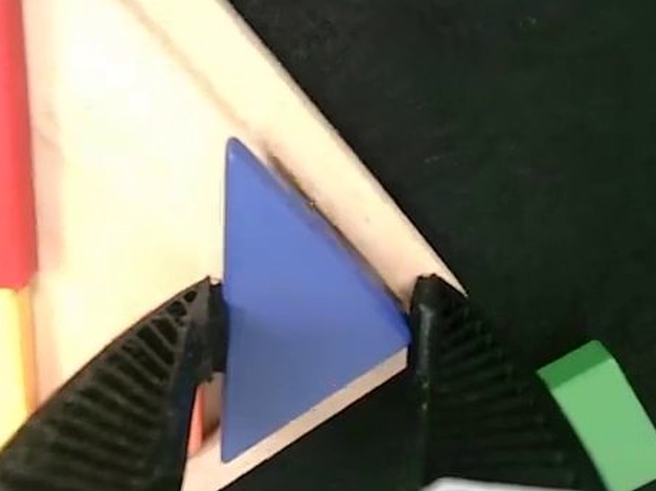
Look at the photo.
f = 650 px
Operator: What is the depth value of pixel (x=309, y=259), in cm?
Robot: about 11.7 centimeters
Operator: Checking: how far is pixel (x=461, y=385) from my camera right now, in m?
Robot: about 0.102 meters
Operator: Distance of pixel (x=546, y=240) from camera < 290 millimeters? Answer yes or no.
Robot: yes
